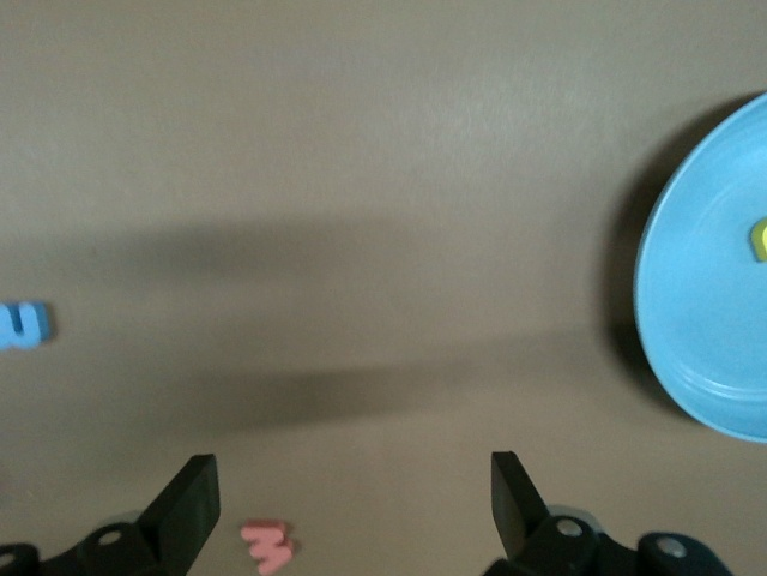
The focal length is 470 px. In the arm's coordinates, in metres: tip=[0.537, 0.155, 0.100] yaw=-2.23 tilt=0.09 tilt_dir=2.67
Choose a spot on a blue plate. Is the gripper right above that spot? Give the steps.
Blue plate: pixel (701, 273)
Spot straight below the gripper: (362, 357)
Offset right in the image ≈ 0.190 m
Offset up in the image ≈ 0.047 m
Image right, in the arm's axes = (cos(yaw), sin(yaw)) = (cos(-2.23), sin(-2.23)) = (-0.612, -0.790)
Image up, in the arm's axes = (-sin(yaw), cos(yaw)) = (0.790, -0.612)
Move = offset right × image right + offset up × image up = 0.190 × (-0.612, -0.790) + 0.047 × (0.790, -0.612) = (-0.079, -0.179) m
New position = tip + move = (0.537, 0.155) + (-0.079, -0.179) = (0.458, -0.024) m
Distance to move = √((-0.079)² + (-0.179)²) = 0.196 m
Lined up (within 0.02 m)? 0.196 ≥ 0.02, so no
